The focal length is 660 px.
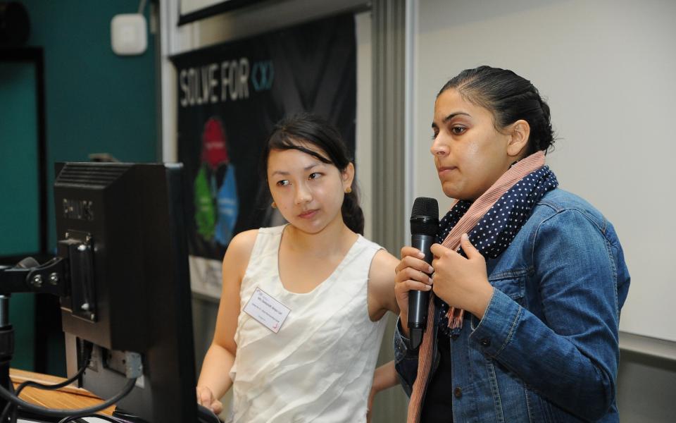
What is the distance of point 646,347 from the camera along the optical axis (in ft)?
6.34

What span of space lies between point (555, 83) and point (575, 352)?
1.23 m

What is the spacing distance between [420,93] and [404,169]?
30 centimetres

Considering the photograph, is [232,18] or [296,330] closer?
[296,330]

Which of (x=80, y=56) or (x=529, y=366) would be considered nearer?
(x=529, y=366)

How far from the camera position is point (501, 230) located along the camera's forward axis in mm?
1200

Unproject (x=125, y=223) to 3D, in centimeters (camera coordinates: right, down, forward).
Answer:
(-31, 2, 98)

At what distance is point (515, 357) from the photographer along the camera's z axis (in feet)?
3.69

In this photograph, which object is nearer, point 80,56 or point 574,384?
point 574,384

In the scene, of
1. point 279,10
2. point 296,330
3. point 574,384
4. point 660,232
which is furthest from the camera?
point 279,10

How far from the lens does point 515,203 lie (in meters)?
1.20

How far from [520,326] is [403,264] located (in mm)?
261

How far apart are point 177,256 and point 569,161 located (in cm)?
151

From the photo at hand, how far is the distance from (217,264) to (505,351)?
2.73 meters

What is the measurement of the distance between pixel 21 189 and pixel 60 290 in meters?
3.67

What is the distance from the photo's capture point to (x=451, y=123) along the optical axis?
50.1 inches

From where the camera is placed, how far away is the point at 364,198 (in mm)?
2773

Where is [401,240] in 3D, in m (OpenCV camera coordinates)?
(0.25, 0.11, 2.60)

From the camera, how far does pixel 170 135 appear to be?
13.7 feet

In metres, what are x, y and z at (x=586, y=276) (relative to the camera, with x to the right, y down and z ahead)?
(0.41, 0.11, 1.10)

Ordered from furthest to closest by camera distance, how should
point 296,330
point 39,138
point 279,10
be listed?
point 39,138
point 279,10
point 296,330

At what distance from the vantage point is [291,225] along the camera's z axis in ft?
5.64

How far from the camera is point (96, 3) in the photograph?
4.41m
